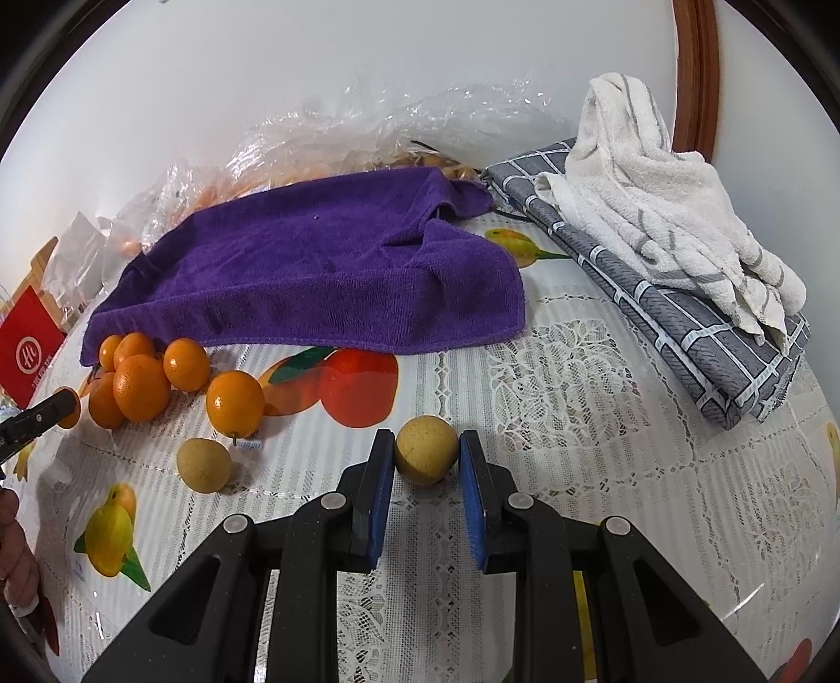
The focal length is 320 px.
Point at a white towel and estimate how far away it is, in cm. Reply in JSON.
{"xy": [657, 207], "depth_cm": 15.5}
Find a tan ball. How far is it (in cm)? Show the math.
Position in the image: (427, 442)
Opposite edges: (426, 415), (426, 485)
Size in the image = 485 − 415 = 70 px
Physical size ≈ 2.5 cm
Depth = focal length × physical size ÷ size in the image = 320 × 2.5 ÷ 70 = 11.4 cm
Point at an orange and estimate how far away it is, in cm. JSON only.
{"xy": [185, 359], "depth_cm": 15.0}
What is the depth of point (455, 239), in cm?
17.0
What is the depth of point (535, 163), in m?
0.270
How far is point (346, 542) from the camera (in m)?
0.065
